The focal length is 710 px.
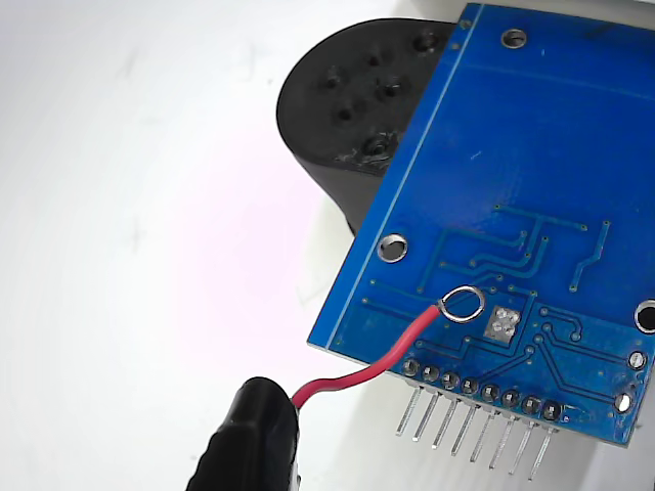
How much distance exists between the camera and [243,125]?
0.334 meters

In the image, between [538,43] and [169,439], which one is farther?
[169,439]

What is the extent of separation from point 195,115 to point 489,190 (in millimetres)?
209

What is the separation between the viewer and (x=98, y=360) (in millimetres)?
304

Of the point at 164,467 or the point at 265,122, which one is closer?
the point at 164,467

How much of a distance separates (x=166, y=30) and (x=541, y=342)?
319 millimetres

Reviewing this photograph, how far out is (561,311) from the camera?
6.36 inches

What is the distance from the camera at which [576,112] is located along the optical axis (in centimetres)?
18.3

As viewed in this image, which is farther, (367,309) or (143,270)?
(143,270)

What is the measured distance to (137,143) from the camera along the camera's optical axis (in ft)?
1.165

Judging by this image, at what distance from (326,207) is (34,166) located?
202 millimetres

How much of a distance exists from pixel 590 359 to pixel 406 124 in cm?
8.9

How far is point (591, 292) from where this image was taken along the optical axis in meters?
0.161

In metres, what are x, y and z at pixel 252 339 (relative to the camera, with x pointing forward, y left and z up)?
(0.282, 0.038, -0.037)

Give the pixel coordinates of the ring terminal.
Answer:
(463, 303)

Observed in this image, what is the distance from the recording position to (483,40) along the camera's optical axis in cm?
20.6

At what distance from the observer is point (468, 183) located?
185 mm

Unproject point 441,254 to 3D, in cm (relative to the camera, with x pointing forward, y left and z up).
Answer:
(17.9, -2.4, -0.1)
